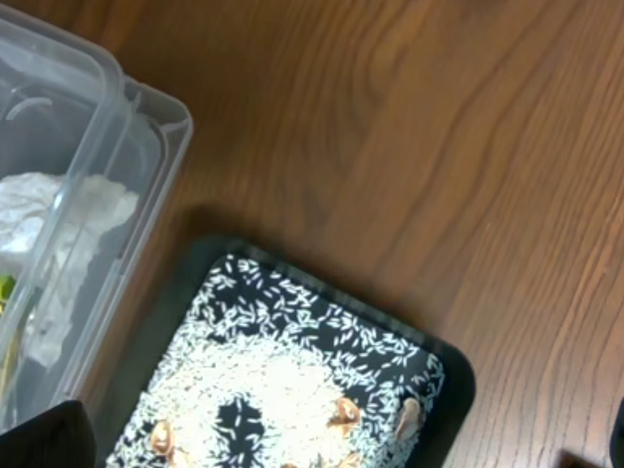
1. Let me check the distance from the point at x=221, y=57 to the point at x=235, y=407.
a: 23 cm
b: 7 cm
c: 13 cm
a
2. How far apart, point to point, are the point at x=248, y=193 and the point at x=305, y=102?
a: 7 cm
b: 15 cm
a
3. Estimate how far from the lens the point at x=221, y=57 is.
a: 36 cm
b: 69 cm
a
4. How far is the point at x=33, y=115 away from the point at x=243, y=358?
a: 21 cm
b: 13 cm
a
5. Let me know whether the point at x=183, y=18 is farther from the camera than 20 cm.
a: Yes
b: No
a
6. depth of the point at x=243, y=358
a: 47 cm
b: 33 cm
c: 24 cm
b
